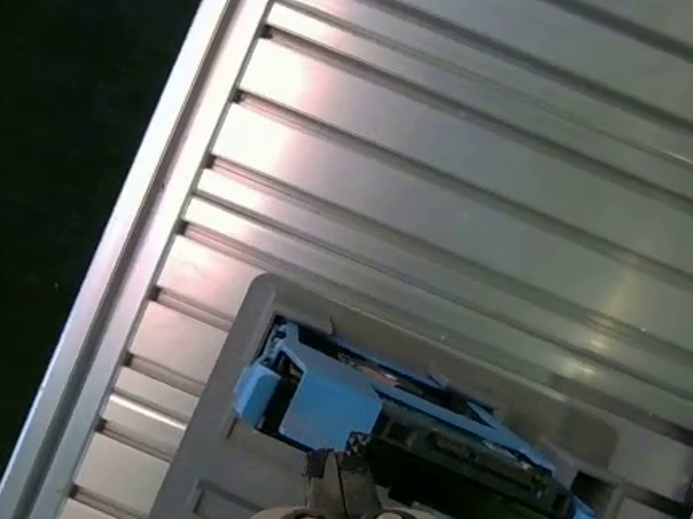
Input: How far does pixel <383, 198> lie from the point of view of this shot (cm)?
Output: 35.5 cm.
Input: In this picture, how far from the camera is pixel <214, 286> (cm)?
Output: 35.0 cm.
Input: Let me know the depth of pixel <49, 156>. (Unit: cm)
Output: 111.9 cm.
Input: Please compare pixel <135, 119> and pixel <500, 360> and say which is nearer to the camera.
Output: Pixel <500, 360>.
